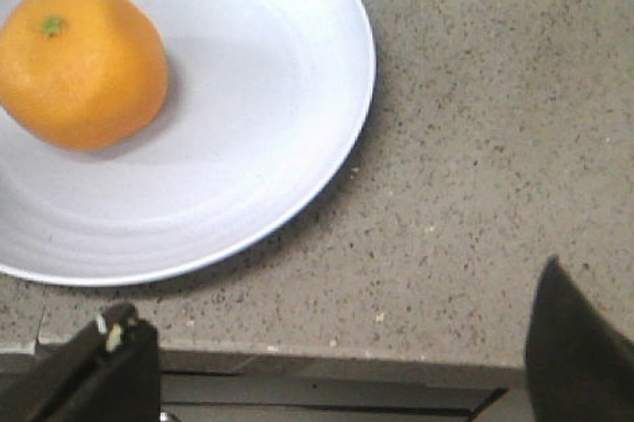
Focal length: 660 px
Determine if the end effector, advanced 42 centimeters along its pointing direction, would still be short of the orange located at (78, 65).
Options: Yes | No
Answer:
No
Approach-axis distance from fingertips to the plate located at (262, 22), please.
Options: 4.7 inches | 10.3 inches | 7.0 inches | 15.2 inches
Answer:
10.3 inches
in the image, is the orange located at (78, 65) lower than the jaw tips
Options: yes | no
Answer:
no
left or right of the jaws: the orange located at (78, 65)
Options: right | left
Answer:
left
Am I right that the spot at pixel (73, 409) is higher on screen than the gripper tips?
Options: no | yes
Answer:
no
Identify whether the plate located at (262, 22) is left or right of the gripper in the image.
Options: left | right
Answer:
left
